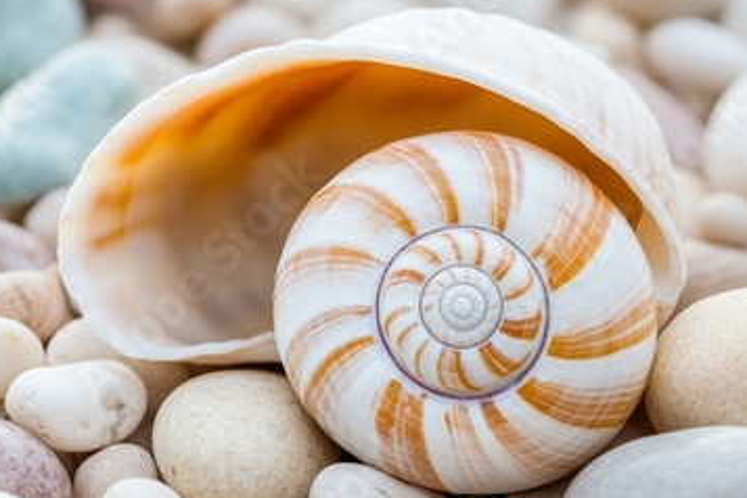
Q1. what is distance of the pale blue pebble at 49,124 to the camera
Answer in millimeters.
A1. 248 mm

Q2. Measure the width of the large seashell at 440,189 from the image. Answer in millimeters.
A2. 64 mm

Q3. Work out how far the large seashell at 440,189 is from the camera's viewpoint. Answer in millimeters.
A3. 188 mm

